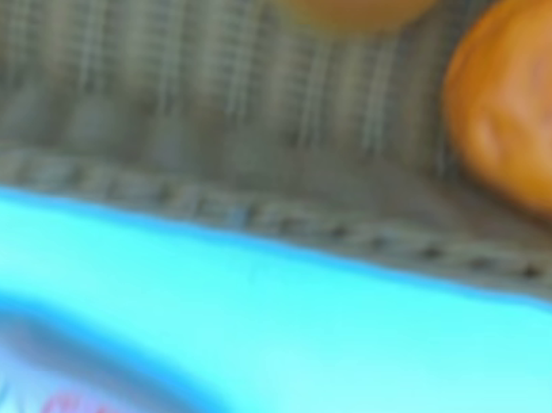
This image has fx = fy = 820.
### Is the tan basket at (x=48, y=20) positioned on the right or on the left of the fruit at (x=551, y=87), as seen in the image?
left

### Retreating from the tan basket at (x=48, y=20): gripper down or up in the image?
down

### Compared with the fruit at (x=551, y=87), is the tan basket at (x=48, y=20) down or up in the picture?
up

